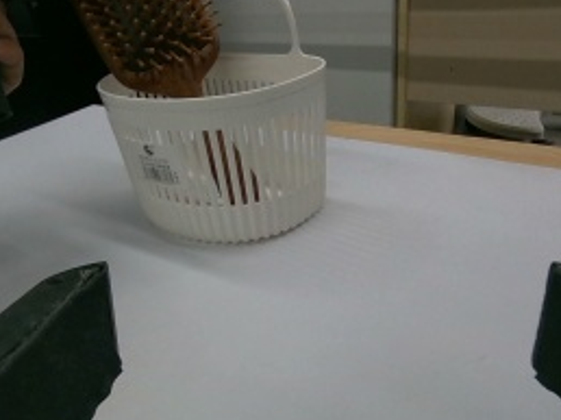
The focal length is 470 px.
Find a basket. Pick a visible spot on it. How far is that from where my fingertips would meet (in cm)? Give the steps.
Where the fingertips would meet: pixel (319, 279), depth ≈ 11.2 cm
Basket: pixel (222, 151), depth ≈ 28.1 cm
Forward = object depth - fingertip depth = 28.1 - 11.2 = 16.9 cm
Right of the fingertips ≈ -4.4 cm
Down from the fingertips ≈ -6.6 cm
Total distance = √(forward² + right² + down²) = √(16.9² + (-4.4)² + (-6.6)²) = 18.7 cm
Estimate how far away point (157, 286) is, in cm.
29.2
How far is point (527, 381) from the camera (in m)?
0.205
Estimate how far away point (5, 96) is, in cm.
29.0
